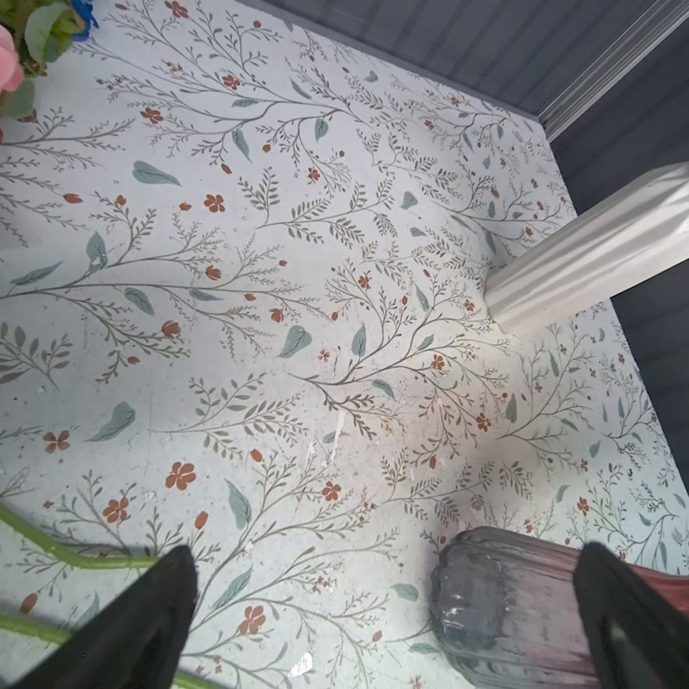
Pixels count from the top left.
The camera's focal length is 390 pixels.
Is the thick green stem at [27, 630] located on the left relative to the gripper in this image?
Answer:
Yes.
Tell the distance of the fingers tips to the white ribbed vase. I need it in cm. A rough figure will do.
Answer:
35 cm.
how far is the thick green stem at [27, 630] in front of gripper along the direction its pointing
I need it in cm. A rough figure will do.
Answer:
5 cm.
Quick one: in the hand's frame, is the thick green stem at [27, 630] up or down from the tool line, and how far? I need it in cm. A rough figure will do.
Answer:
Down 11 cm.
